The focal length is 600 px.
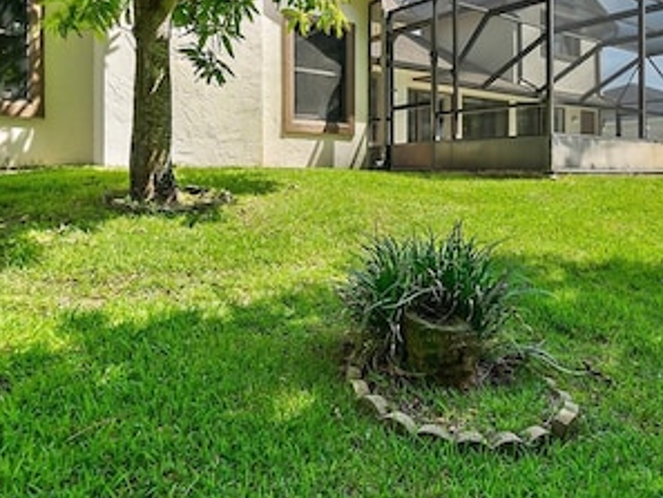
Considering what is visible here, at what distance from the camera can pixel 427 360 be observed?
9.59ft

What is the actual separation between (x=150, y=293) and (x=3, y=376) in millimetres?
1289

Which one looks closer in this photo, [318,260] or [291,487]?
[291,487]

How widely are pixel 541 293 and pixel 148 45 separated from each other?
4.36m

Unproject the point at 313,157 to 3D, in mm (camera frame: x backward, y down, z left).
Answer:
(-10825, -1684, 253)

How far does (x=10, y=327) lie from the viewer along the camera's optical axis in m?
3.42

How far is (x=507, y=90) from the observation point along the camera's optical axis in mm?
12184

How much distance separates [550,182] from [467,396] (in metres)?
6.28

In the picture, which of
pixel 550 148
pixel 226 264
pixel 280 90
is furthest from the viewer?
pixel 280 90

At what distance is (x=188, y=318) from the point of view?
3.67 meters

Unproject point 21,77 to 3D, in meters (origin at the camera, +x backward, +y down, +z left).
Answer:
(-8.90, -2.43, 4.19)

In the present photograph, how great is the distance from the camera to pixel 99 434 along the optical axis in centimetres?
245

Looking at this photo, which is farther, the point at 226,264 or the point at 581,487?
the point at 226,264

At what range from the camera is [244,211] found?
20.0ft

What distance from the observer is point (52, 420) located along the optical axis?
2.54 meters

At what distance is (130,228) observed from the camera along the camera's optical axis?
17.7 ft

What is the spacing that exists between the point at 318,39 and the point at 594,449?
954cm

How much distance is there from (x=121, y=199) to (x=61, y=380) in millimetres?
3553

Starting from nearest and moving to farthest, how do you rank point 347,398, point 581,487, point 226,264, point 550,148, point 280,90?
point 581,487, point 347,398, point 226,264, point 550,148, point 280,90

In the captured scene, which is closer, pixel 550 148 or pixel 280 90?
pixel 550 148

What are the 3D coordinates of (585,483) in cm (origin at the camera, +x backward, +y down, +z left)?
(-217, 86, -95)

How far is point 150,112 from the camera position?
5.96 meters

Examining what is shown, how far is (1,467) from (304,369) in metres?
1.26
